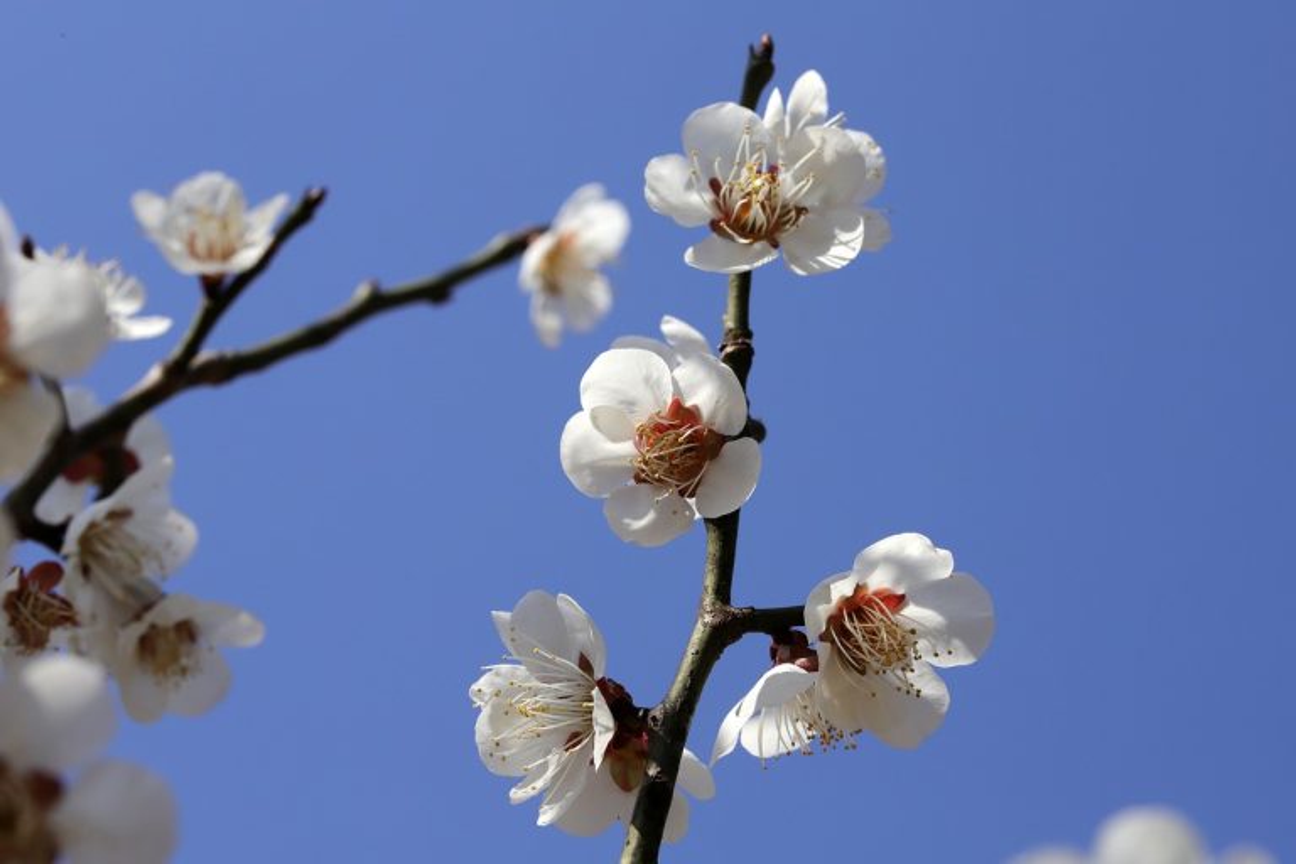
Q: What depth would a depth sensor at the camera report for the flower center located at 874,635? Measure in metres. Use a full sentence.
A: From the lens, the flower center located at 874,635 is about 0.273 m away.
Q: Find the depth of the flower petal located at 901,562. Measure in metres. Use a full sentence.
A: Seen from the camera, the flower petal located at 901,562 lies at a depth of 0.276 m.
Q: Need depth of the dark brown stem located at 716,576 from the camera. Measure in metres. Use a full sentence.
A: The scene depth at the dark brown stem located at 716,576 is 0.269 m.
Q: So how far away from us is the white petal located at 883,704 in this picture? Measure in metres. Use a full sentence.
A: In camera coordinates, the white petal located at 883,704 has a depth of 0.273 m.
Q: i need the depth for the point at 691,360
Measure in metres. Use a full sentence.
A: The point at 691,360 lies at roughly 0.280 m from the camera.
